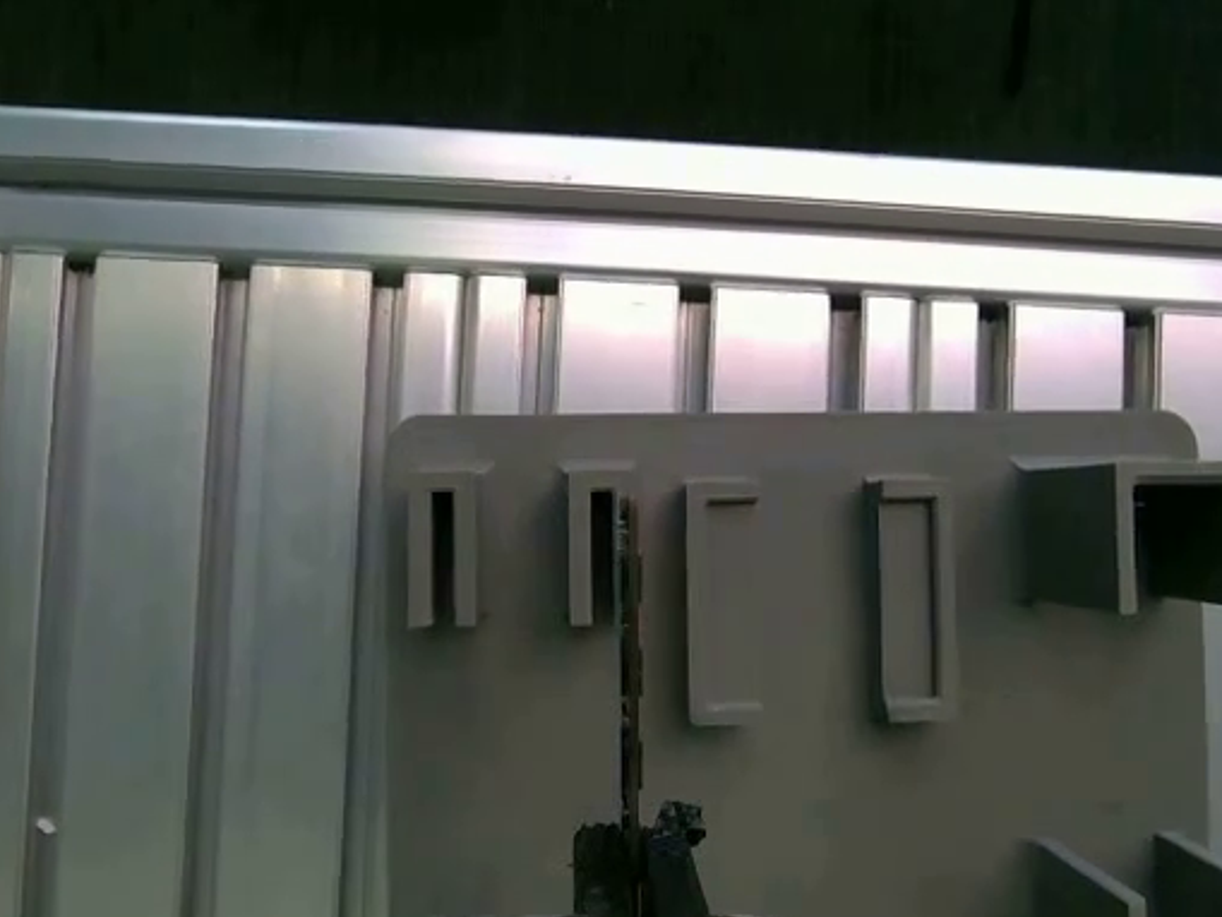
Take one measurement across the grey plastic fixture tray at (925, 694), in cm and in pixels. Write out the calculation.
Actual size ~ 20.7 cm
Edges: (390, 720), (1203, 720)
Size in pixels = 1203 - 390 = 813 px
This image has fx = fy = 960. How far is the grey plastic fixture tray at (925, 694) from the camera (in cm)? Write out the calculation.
Depth = focal length * actual size / size in pixels = 960 * 20.7 / 813 = 24.4 cm
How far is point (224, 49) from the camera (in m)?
1.053
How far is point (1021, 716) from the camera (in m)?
0.239
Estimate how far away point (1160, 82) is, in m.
1.108
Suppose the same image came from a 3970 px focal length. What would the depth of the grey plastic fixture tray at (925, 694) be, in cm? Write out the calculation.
Depth = focal length * actual size / size in pixels = 3970 * 20.7 / 813 = 101.1 cm
